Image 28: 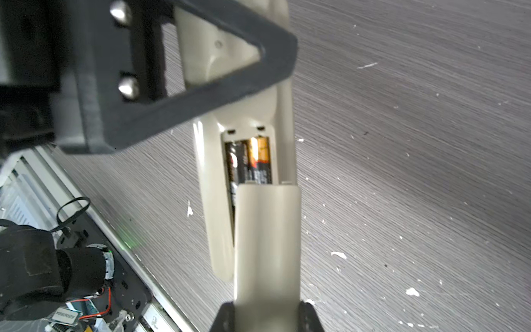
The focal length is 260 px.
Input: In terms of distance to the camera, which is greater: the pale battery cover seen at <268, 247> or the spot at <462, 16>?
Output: spot at <462, 16>
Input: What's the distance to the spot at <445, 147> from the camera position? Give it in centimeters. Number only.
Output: 27.2
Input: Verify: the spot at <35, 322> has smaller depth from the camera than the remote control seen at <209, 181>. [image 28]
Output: No
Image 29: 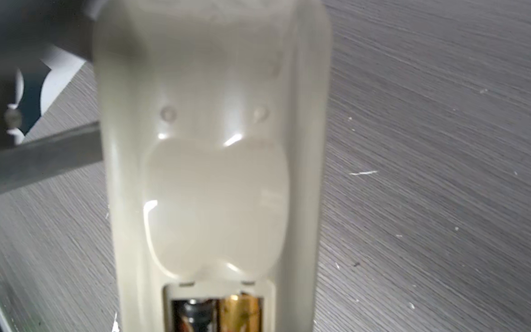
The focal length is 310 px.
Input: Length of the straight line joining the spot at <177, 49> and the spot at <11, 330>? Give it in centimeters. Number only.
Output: 43.5
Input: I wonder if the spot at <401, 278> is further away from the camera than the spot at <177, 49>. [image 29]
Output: Yes
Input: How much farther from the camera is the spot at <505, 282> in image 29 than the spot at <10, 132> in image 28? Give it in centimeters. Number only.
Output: 18.2
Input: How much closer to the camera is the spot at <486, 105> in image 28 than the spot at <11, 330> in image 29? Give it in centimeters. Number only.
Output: 4.4
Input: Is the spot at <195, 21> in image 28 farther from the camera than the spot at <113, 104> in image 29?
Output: Yes
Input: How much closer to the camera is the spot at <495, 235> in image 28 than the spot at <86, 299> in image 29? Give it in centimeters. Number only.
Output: 6.6
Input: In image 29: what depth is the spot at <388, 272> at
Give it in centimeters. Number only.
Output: 27.0
